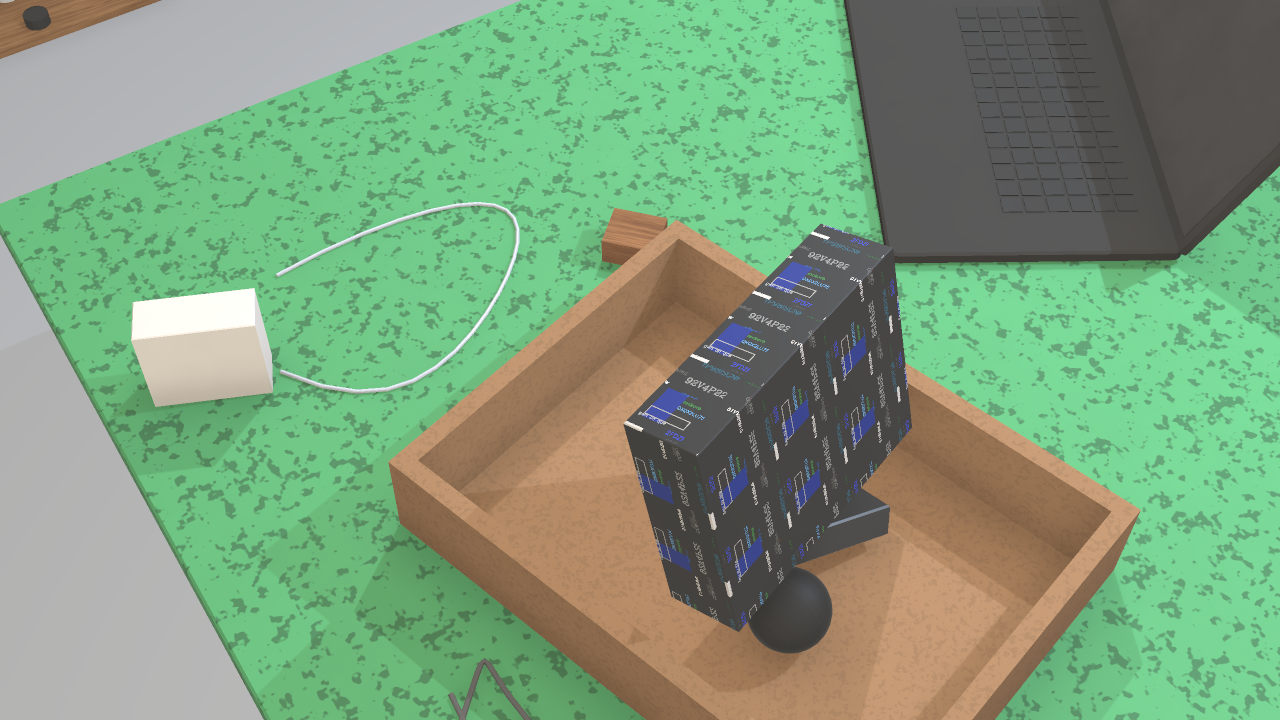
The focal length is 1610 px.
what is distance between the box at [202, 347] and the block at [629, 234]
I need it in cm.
Roughly 34.3 cm in a straight line.
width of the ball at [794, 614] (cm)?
The ball at [794, 614]: about 5.4 cm.
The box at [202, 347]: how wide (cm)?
Roughly 9.2 cm.
